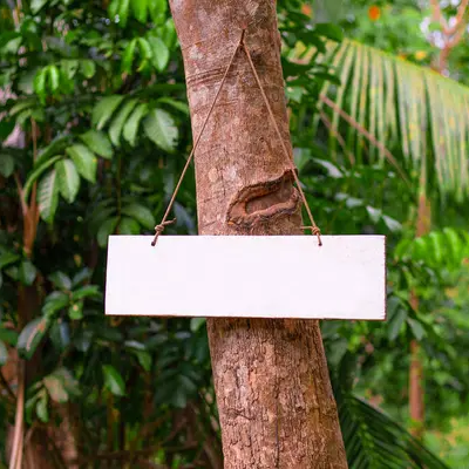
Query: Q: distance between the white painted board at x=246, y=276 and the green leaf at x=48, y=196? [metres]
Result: About 0.714 metres apart.
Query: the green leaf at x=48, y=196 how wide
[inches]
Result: About 1.5 inches.
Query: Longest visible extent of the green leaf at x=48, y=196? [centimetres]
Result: It's 10.1 centimetres long.
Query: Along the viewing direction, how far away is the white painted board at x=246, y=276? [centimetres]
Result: Depth: 161.7 centimetres.
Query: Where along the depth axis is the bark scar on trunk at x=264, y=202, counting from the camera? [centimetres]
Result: 165.6 centimetres.
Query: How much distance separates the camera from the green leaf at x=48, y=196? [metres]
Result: It's roughly 2.198 metres from the lens.
